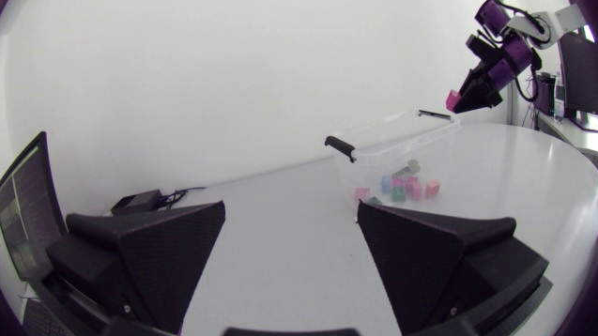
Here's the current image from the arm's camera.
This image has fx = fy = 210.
(1) Which of these two is further from the camera: point [179, 160], point [472, 160]?
Solution: point [179, 160]
(2) I want to know how far point [355, 287] is from the camera. Report lengths in centimeters. Leave out the unit.
Solution: 29.8
(3) How much distance separates the camera from point [111, 168] in centimeters? Leave out the unit.
Solution: 70.2
(4) How far off is point [254, 10] from whoever took this picture in centimeters? Leave out the unit.
Solution: 56.9
(5) Tell me the distance between point [254, 10] and point [179, 160]. Report lengths in centimeters. Leave out the unit.
Solution: 62.3
(6) What distance separates point [366, 11] from the camera in centimeters? Leave out the unit.
Solution: 60.7
